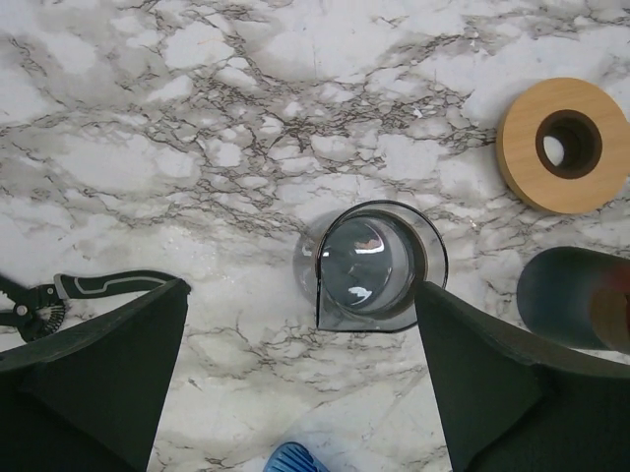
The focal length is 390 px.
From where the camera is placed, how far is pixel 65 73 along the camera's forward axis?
1.052ft

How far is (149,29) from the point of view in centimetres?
32.8

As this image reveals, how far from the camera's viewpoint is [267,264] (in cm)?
33.0

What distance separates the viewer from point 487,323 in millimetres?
99

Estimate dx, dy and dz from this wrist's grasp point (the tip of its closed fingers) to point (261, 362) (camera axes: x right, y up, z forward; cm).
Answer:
(-4.1, -8.4, 17.7)

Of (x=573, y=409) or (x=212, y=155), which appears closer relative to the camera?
(x=573, y=409)

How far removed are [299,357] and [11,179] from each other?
281 millimetres

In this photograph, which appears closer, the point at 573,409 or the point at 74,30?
the point at 573,409

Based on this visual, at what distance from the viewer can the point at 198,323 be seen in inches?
12.70

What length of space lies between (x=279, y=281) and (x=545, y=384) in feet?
0.902

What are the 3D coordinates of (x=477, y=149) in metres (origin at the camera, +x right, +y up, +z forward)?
(0.146, 0.083, 0.351)

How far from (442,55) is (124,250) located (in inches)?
12.97

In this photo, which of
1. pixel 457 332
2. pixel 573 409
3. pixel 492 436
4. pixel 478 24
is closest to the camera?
pixel 573 409

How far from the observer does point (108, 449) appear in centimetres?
9.3

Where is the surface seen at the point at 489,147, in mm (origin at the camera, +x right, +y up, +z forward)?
(157, 85, 352)

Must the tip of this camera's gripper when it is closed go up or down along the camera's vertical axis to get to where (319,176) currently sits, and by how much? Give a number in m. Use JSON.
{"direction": "up", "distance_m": 0.075}

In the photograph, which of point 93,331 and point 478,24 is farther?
point 478,24

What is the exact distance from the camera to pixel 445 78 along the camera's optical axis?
1.151 ft

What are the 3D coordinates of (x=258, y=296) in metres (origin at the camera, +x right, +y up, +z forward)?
(-0.051, -0.047, 0.328)

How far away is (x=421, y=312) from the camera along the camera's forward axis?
140 mm

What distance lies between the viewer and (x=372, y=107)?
0.343 metres

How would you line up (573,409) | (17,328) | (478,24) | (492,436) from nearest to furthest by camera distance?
(573,409) < (492,436) < (17,328) < (478,24)

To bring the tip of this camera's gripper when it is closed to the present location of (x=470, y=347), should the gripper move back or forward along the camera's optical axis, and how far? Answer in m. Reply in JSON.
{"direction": "back", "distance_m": 0.052}

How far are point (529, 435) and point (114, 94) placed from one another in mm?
366

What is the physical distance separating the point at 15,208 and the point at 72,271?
69 mm

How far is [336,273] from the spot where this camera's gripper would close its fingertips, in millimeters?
185

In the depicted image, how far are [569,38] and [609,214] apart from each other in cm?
17.2
